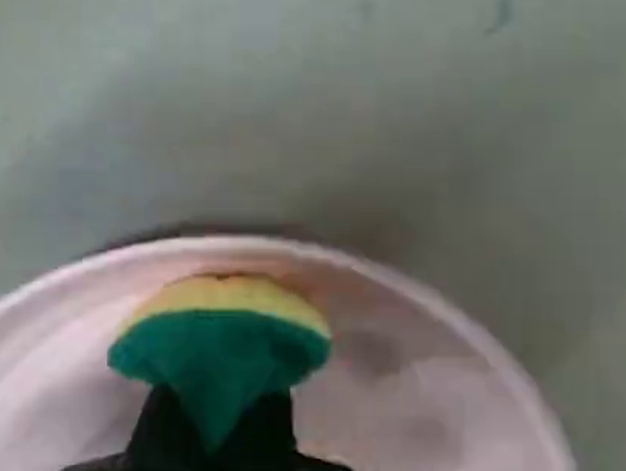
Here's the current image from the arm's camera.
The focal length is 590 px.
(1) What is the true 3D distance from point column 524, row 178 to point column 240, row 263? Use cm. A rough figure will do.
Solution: I'd say 8 cm.
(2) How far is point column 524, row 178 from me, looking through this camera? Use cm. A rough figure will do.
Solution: I'd say 17 cm.
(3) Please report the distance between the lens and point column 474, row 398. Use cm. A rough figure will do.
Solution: 17 cm from the camera.
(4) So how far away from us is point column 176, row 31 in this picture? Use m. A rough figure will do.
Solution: It's 0.15 m away.
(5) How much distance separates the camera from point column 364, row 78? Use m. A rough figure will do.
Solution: The depth is 0.16 m.
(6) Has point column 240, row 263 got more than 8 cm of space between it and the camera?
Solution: Yep
